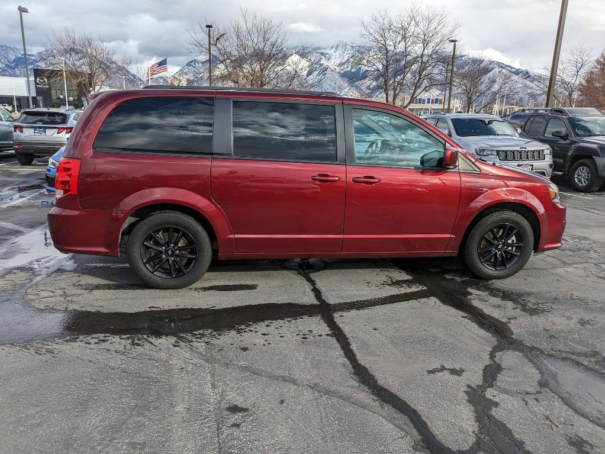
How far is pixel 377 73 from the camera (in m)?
27.8

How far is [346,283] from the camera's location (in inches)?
185

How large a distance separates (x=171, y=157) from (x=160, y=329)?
157 cm

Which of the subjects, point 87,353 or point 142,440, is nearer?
point 142,440

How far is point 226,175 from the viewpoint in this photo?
420cm

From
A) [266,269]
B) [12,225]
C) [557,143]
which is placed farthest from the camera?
[557,143]

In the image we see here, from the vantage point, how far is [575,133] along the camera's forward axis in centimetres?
1179

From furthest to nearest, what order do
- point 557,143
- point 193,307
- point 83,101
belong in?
point 83,101 > point 557,143 > point 193,307

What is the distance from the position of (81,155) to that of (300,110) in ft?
6.78

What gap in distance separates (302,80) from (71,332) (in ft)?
86.3

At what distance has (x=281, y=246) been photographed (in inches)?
176

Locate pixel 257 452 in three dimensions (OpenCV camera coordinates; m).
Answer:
(-0.22, 1.13, 2.26)

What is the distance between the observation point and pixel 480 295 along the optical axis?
447 centimetres

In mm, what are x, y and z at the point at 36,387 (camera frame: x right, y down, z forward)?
(-1636, 988, 2785)

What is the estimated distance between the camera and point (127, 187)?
4.13 metres

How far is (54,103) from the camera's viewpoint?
205 ft

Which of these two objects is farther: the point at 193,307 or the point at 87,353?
the point at 193,307

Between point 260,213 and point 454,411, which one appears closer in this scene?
point 454,411

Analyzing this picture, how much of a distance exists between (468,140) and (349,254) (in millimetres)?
7510

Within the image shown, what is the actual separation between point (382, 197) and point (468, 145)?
7089 mm

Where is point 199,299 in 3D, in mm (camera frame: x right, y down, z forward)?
(-959, 675, 4223)

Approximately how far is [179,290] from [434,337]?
7.94 ft

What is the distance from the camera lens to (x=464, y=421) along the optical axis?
8.27ft
